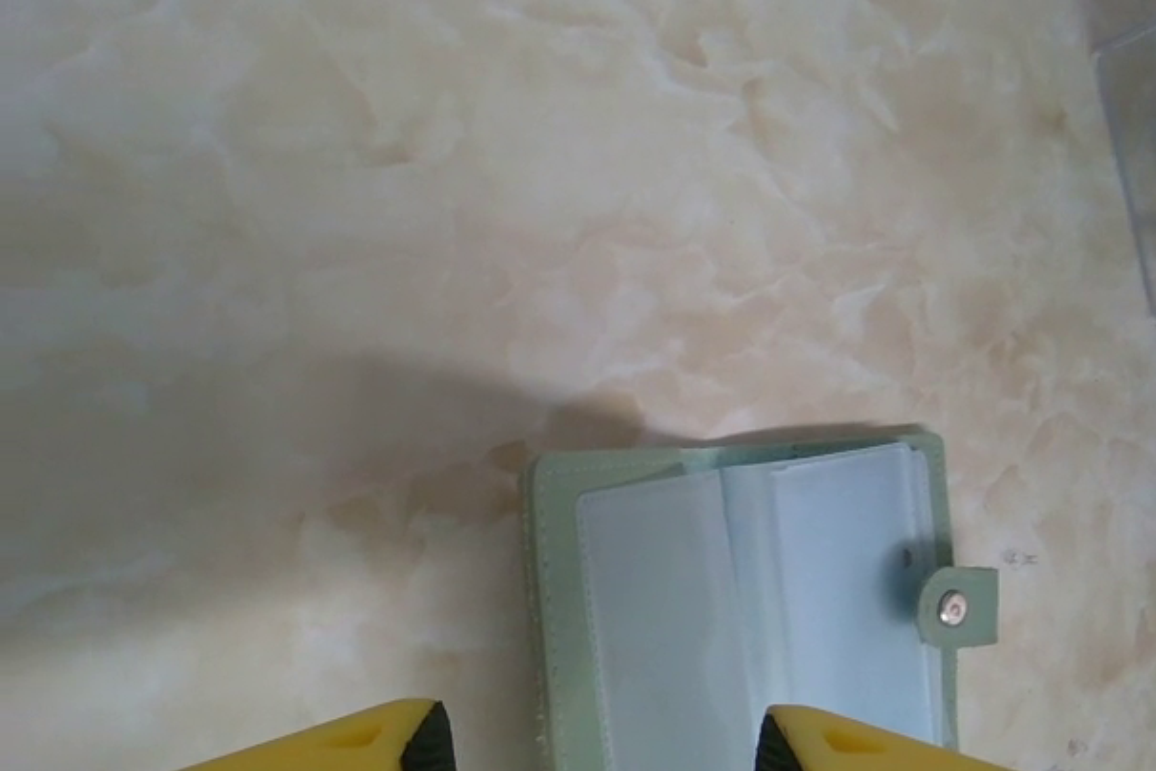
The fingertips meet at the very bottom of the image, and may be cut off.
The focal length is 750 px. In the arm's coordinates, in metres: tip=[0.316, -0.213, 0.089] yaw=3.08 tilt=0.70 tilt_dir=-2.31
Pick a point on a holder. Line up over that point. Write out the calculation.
Holder: pixel (763, 632)
Spot straight below the gripper: (438, 645)
Error right in the picture ≈ 0.080 m
Error up in the picture ≈ 0.000 m
Picture right, in the arm's axes = (cos(yaw), sin(yaw)) = (cos(3.08), sin(3.08)) = (-0.998, 0.062)
Picture up, in the arm's axes = (-sin(yaw), cos(yaw)) = (-0.062, -0.998)
Move = error right × picture right + error up × picture up = 0.080 × (-0.998, 0.062) + 0.000 × (-0.062, -0.998) = (-0.080, 0.005) m
New position = tip + move = (0.316, -0.213) + (-0.080, 0.005) = (0.236, -0.208) m
Length of the move = √((-0.080)² + 0.005²) = 0.080 m
Already lined up (within 0.02 m)? 0.080 ≥ 0.02, so no
